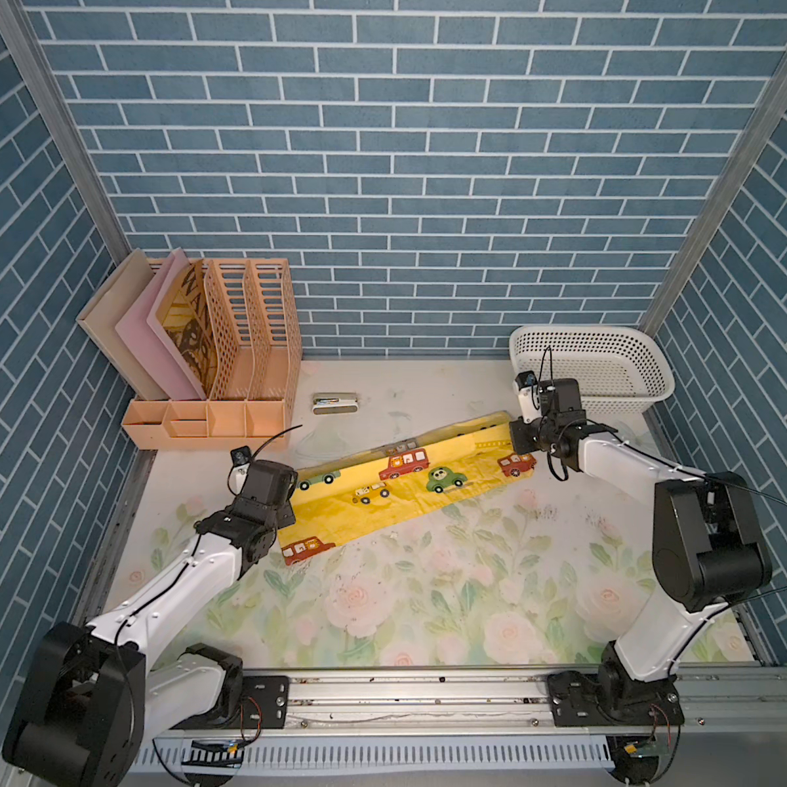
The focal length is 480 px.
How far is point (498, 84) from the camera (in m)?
0.795
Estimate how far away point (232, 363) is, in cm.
118.4
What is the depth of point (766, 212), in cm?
83.9
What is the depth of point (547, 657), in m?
0.797
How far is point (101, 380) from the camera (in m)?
0.964
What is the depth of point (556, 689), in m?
0.757
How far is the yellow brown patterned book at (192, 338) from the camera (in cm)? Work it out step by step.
Edges: (180, 282), (205, 393)
True size ≈ 23.7 cm
Apparent size = sqrt((205 - 180)^2 + (393 - 282)^2) = 114 px
Distance from the camera = focal length * true size / apparent size = 480 * 23.7 / 114 = 99.8 cm
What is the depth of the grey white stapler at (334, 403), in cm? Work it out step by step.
Edges: (310, 403), (359, 403)
True size ≈ 11.3 cm
Apparent size = 359 - 310 = 49 px
Distance from the camera = focal length * true size / apparent size = 480 * 11.3 / 49 = 110.7 cm
